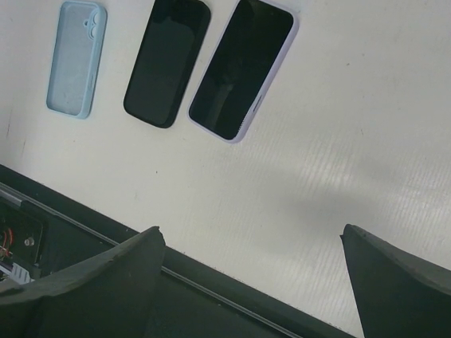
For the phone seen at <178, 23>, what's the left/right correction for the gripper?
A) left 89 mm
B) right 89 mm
A) left 89 mm
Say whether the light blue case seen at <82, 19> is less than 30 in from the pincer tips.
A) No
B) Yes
B) Yes
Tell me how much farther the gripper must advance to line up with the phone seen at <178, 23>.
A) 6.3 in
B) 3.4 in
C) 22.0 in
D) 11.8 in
D) 11.8 in
